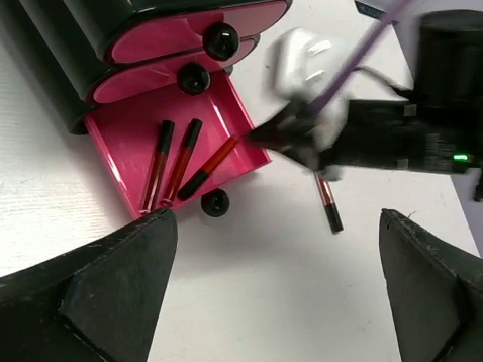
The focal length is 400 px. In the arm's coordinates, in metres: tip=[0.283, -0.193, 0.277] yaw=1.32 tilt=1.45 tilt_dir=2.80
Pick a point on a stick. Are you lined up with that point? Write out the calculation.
Stick: at (326, 201)
Spot straight below the gripper: (94, 318)
Gap right in the picture ≈ 0.250 m
Gap up in the picture ≈ 0.178 m
Picture right, in the arm's axes = (cos(yaw), sin(yaw)) = (cos(1.32), sin(1.32)) = (0.248, 0.969)
Picture up, in the arm's axes = (-sin(yaw), cos(yaw)) = (-0.969, 0.248)
Move = gap right × picture right + gap up × picture up = 0.250 × (0.248, 0.969) + 0.178 × (-0.969, 0.248) = (-0.110, 0.286) m
Goal = tip + move = (0.283, -0.193) + (-0.110, 0.286) = (0.173, 0.093) m
Distance to move = √((-0.110)² + 0.286²) = 0.306 m
Lined up (within 0.02 m)? 0.306 ≥ 0.02, so no
